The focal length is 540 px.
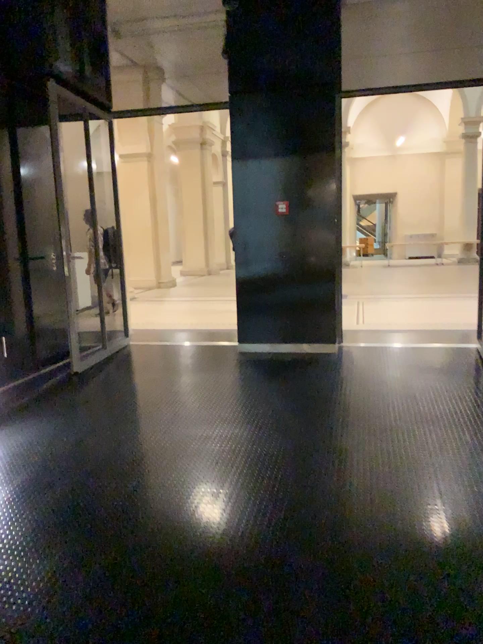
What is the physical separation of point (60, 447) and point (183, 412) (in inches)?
36.3

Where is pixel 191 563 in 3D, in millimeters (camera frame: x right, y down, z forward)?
(-222, 1051, 2312)

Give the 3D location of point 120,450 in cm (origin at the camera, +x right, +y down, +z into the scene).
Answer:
(-78, 84, 345)

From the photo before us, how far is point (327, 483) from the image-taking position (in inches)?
115

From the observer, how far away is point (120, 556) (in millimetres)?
2383

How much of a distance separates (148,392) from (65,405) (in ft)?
2.24

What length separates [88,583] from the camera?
222cm

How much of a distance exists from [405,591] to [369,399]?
2.07 meters

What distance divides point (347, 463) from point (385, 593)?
1.07 meters

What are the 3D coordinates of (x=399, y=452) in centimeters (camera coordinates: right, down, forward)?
(94, 79, 320)

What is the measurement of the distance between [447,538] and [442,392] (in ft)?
6.24

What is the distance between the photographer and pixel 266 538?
8.09ft

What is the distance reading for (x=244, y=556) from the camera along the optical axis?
2.35m

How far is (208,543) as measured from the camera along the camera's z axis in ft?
8.02

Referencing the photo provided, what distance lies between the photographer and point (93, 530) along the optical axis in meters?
2.58

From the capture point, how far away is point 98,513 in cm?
273

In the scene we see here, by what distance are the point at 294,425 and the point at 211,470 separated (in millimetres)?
805

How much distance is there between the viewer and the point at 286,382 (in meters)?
4.56
